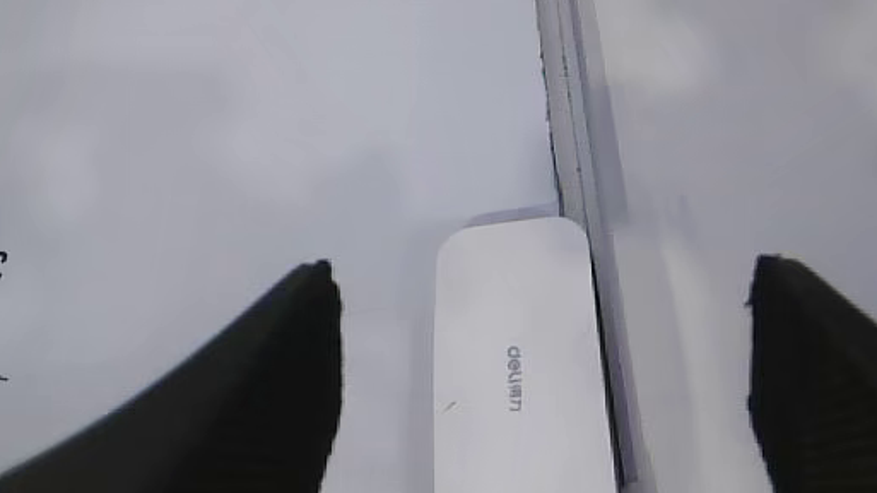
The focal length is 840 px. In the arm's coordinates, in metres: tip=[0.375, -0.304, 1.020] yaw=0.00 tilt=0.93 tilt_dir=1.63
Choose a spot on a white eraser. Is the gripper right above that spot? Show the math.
White eraser: at (520, 397)
Where the gripper would land: (574, 474)
Offset right in the image ≈ -0.018 m
Offset up in the image ≈ 0.025 m
Image right, in the arm's axes = (cos(yaw), sin(yaw)) = (cos(0.00), sin(0.00)) = (1.000, 0.000)
Image up, in the arm's axes = (-sin(yaw), cos(yaw)) = (0.000, 1.000)
Move = offset right × image right + offset up × image up = -0.018 × (1.000, 0.000) + 0.025 × (0.000, 1.000) = (-0.018, 0.025) m
New position = tip + move = (0.375, -0.304) + (-0.018, 0.025) = (0.357, -0.279) m
Distance to move = √((-0.018)² + 0.025²) = 0.031 m
Lined up (within 0.02 m)? 0.031 ≥ 0.02, so no
